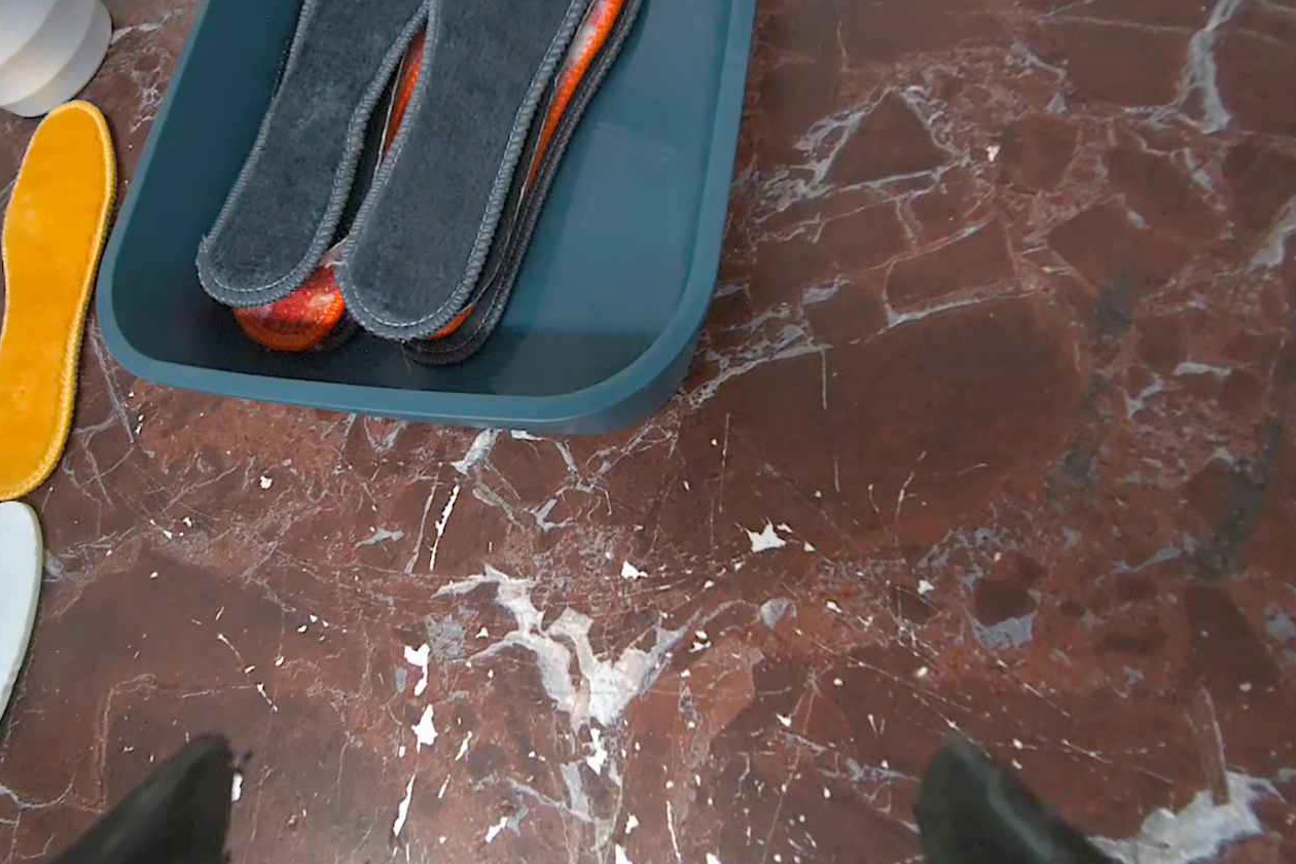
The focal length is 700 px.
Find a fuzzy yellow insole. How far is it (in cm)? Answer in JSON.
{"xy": [63, 194], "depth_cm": 41.2}
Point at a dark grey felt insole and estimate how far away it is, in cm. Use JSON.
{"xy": [276, 224], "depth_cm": 30.2}
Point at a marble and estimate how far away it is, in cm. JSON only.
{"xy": [1016, 499], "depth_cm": 22.9}
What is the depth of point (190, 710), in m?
0.289
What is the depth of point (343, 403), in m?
0.227
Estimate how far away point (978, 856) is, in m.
0.082
